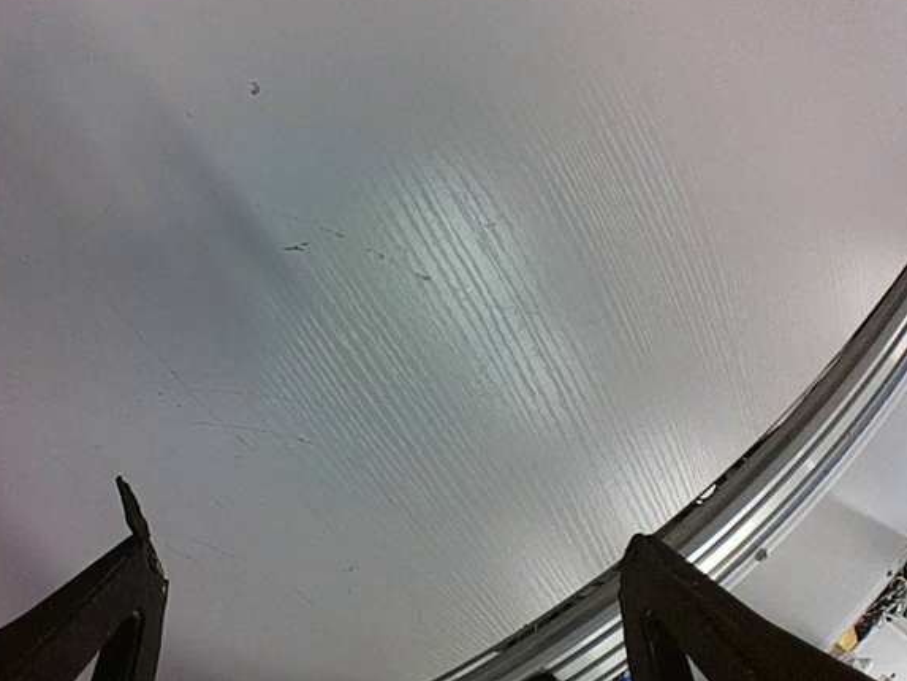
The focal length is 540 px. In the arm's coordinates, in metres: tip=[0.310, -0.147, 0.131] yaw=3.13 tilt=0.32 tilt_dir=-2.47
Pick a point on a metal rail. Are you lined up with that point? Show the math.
Metal rail: pixel (740, 518)
Going straight down, the gripper lands at: (318, 352)
Gap right in the picture ≈ 0.276 m
Gap up in the picture ≈ -0.152 m
Picture right, in the arm's axes = (cos(yaw), sin(yaw)) = (cos(3.13), sin(3.13)) = (-1.000, 0.012)
Picture up, in the arm's axes = (-sin(yaw), cos(yaw)) = (-0.012, -1.000)
Move = gap right × picture right + gap up × picture up = 0.276 × (-1.000, 0.012) + (-0.152) × (-0.012, -1.000) = (-0.274, 0.155) m
Goal = tip + move = (0.310, -0.147) + (-0.274, 0.155) = (0.036, 0.008) m
Length of the move = √((-0.274)² + 0.155²) = 0.315 m
Lined up (within 0.02 m)? 0.315 ≥ 0.02, so no
